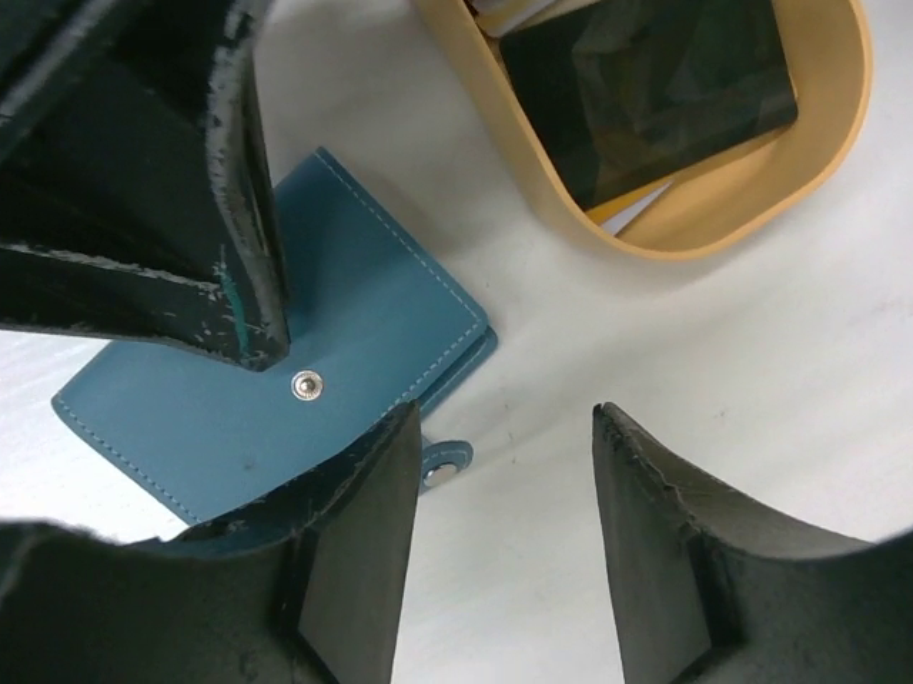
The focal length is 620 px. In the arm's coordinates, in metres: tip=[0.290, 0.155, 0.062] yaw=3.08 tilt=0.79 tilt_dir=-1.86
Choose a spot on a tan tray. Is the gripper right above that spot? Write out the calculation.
Tan tray: pixel (731, 193)
Spot straight below the gripper: (473, 378)
Error right in the image ≈ 0.085 m
Error up in the image ≈ 0.059 m
Image right, in the arm's axes = (cos(yaw), sin(yaw)) = (cos(3.08), sin(3.08)) = (-0.998, 0.062)
Image up, in the arm's axes = (-sin(yaw), cos(yaw)) = (-0.062, -0.998)
Move = error right · image right + error up · image up = 0.085 · (-0.998, 0.062) + 0.059 · (-0.062, -0.998) = (-0.088, -0.054) m
New position = tip + move = (0.290, 0.155) + (-0.088, -0.054) = (0.202, 0.101) m
Distance to move = √((-0.088)² + (-0.054)²) = 0.103 m
Lined up (within 0.02 m)? 0.103 ≥ 0.02, so no
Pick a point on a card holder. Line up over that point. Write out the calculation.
Card holder: pixel (210, 428)
Spot straight below the gripper: (473, 378)
Error right in the image ≈ -0.077 m
Error up in the image ≈ -0.009 m
Image right, in the arm's axes = (cos(yaw), sin(yaw)) = (cos(3.08), sin(3.08)) = (-0.998, 0.062)
Image up, in the arm's axes = (-sin(yaw), cos(yaw)) = (-0.062, -0.998)
Move = error right · image right + error up · image up = -0.077 · (-0.998, 0.062) + (-0.009) · (-0.062, -0.998) = (0.077, 0.004) m
New position = tip + move = (0.290, 0.155) + (0.077, 0.004) = (0.367, 0.159) m
Distance to move = √(0.077² + 0.004²) = 0.077 m
Lined up to begin with (within 0.02 m)? 0.077 ≥ 0.02, so no
